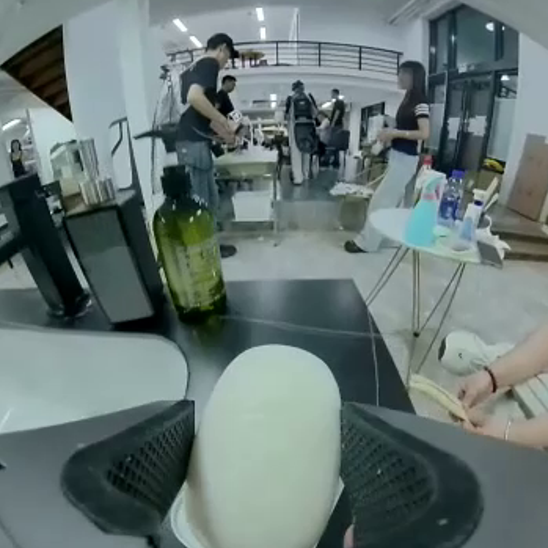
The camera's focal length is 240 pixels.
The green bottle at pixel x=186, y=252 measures 5.7 cm across.
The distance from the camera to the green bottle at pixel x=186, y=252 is 21.1 cm.
